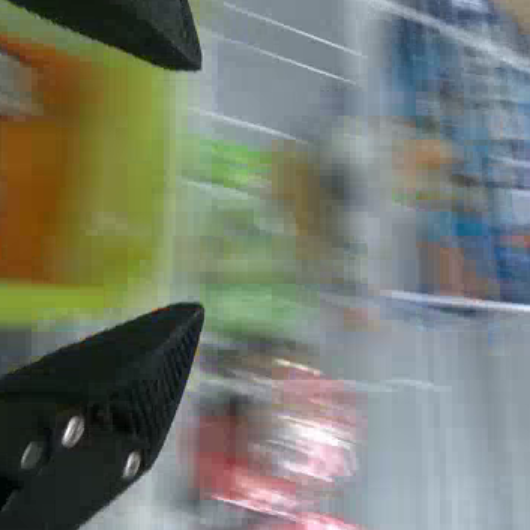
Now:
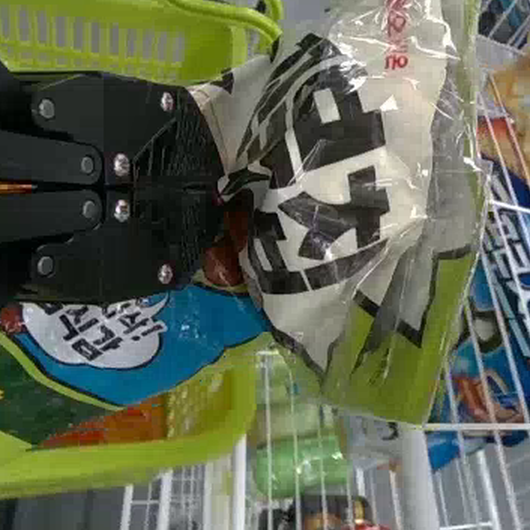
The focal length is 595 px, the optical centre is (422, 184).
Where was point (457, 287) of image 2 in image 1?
moved
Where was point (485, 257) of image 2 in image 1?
[475, 116]
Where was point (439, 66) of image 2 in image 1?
out of view
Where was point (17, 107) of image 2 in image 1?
on the gripper
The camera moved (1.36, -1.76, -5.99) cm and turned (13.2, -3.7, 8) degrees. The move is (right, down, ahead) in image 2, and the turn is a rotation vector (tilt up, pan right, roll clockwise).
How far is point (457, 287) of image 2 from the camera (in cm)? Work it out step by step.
In image 1: it moved, so can't triangulate
Estimated depth ≈ 16.1 cm
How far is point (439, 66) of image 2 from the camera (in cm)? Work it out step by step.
In image 1: out of view, so can't triangulate
Estimated depth ≈ 17.3 cm
